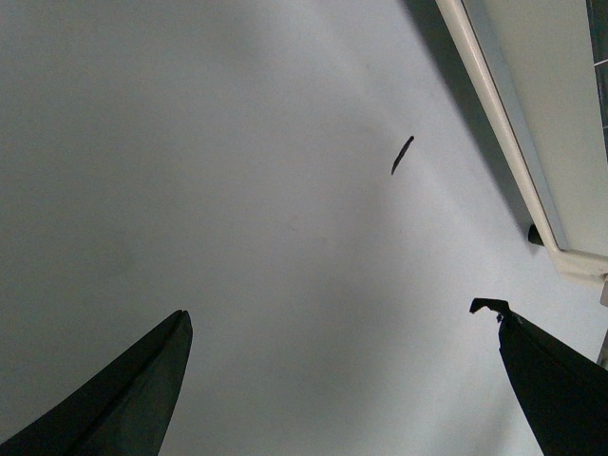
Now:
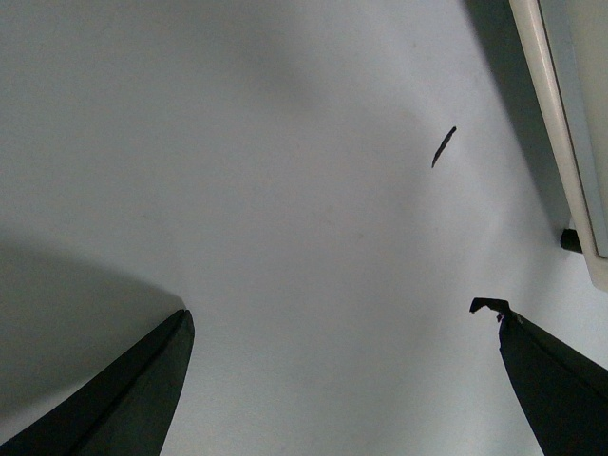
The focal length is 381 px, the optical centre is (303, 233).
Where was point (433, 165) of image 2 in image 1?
[393, 173]
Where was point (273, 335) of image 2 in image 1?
[246, 335]
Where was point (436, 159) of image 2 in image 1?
[395, 166]
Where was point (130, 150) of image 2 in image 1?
[107, 175]
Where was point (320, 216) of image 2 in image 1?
[285, 224]
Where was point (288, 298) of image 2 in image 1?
[259, 300]
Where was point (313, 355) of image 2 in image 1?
[285, 352]
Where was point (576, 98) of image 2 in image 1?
[517, 107]
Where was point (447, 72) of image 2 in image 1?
[402, 87]
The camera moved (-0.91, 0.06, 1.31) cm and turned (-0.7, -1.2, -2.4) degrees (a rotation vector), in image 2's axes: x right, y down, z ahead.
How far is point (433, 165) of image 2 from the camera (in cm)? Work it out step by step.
Same point in image 1: (393, 173)
Lens distortion: small
Without the rotation = (393, 173) rotated by (0.7, 1.2, 2.4) degrees = (404, 172)
Shift in x = 404 - 433 = -29 px
Pixels from centre = 404 - 303 = 101 px
Depth = (focal length × move right - pixels from centre × move ahead) / shift = (381 × (-0.91) - 101 × 1.31) / (-29) = (-346.71 - 132.31) / (-29) = -479.02 / (-29) = 16.5 cm
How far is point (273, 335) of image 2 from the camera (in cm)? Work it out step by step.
Same point in image 1: (246, 335)
Lens distortion: small
Without the rotation = (246, 335) rotated by (0.7, 1.2, 2.4) degrees = (250, 327)
Shift in x = 250 - 273 = -23 px
Pixels from centre = 250 - 303 = -53 px
Depth = (focal length × move right - pixels from centre × move ahead) / shift = (381 × (-0.91) - (-53) × 1.31) / (-23) = (-346.71 - (-69.43)) / (-23) = -277.28 / (-23) = 12.1 cm
